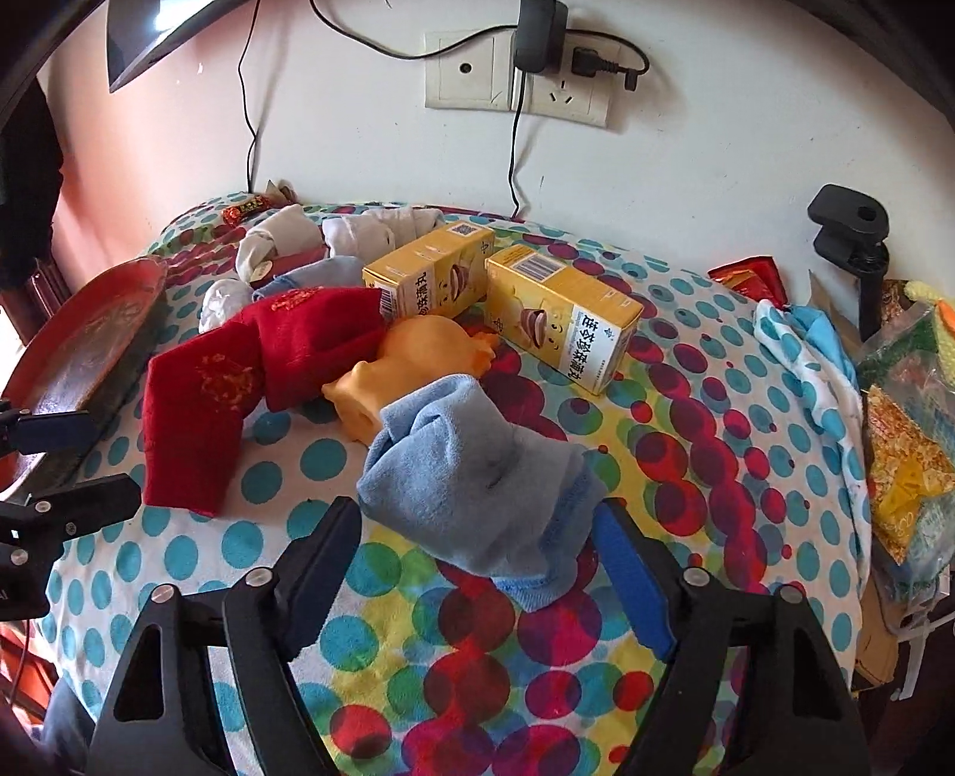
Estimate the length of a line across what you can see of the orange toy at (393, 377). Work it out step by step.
Actual size ≈ 7.3 cm
Opposite edges: (337, 412), (466, 333)
Size in the image = sqrt((466 - 337)^2 + (412 - 333)^2) = 151 px
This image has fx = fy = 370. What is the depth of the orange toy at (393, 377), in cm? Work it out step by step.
Depth = focal length * actual size / size in the image = 370 * 7.3 / 151 = 17.9 cm
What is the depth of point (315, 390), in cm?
17.1
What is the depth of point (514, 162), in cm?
29.3
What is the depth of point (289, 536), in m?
0.140
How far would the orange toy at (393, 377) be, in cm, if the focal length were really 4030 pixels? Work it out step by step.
Depth = focal length * actual size / size in the image = 4030 * 7.3 / 151 = 194.8 cm
